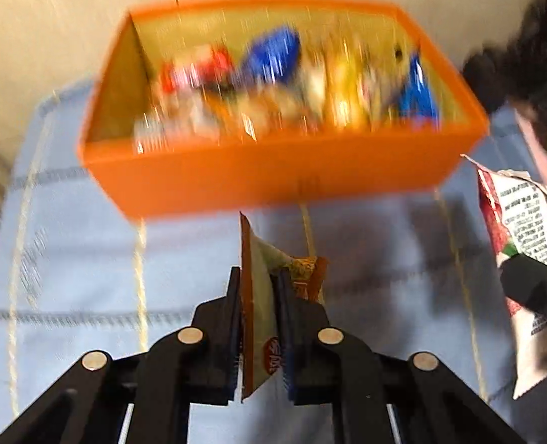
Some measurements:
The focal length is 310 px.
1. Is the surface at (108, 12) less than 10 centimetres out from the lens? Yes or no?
no
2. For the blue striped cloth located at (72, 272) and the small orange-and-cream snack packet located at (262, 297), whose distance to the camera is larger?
the blue striped cloth
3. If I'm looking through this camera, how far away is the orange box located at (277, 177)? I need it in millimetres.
roughly 243 millimetres
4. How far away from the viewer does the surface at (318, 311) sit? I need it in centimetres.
roughly 9.5 centimetres
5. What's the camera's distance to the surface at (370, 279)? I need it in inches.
roughly 10.9 inches
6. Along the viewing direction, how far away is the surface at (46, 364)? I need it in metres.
roughly 0.220 metres
